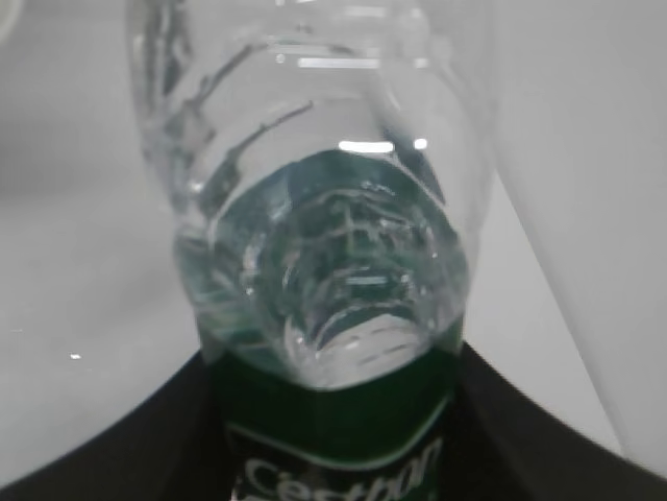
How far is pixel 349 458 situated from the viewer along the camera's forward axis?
0.077 meters

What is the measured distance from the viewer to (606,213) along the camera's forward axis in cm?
47.6

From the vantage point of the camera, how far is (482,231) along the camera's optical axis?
0.486 metres

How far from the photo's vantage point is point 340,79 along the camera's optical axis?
0.367 metres

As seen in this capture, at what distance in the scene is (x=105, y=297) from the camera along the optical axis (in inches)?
9.02

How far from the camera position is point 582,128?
467mm

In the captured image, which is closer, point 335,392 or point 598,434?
point 335,392

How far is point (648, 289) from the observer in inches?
18.54

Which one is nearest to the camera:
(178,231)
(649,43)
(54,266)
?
(54,266)

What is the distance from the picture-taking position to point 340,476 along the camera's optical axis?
0.079 metres

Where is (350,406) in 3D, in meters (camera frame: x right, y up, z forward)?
(0.002, -0.025, 0.075)

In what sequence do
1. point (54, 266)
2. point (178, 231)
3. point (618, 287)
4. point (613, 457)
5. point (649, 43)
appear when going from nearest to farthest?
point (613, 457)
point (54, 266)
point (178, 231)
point (649, 43)
point (618, 287)

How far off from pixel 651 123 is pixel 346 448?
1.490 ft

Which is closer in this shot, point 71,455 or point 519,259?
point 71,455

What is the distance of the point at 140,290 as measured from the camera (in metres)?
0.241

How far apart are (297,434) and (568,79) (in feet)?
1.543

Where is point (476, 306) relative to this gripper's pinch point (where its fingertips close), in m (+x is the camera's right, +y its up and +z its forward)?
(0.123, -0.039, 0.322)

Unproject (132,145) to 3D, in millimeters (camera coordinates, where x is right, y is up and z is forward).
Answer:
(-104, 44, 263)

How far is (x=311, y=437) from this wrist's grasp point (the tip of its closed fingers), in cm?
4.5

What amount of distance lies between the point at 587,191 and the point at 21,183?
452 millimetres

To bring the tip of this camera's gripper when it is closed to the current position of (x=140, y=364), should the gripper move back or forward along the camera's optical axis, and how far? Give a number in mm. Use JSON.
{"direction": "forward", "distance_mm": 109}

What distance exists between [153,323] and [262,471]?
0.574ft

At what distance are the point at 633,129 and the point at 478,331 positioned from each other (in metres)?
0.216

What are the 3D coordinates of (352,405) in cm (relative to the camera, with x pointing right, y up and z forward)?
(0.2, -2.5, 7.5)

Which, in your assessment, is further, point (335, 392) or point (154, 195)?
point (154, 195)

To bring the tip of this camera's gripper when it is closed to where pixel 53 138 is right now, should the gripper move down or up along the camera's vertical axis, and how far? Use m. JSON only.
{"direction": "up", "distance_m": 0.068}
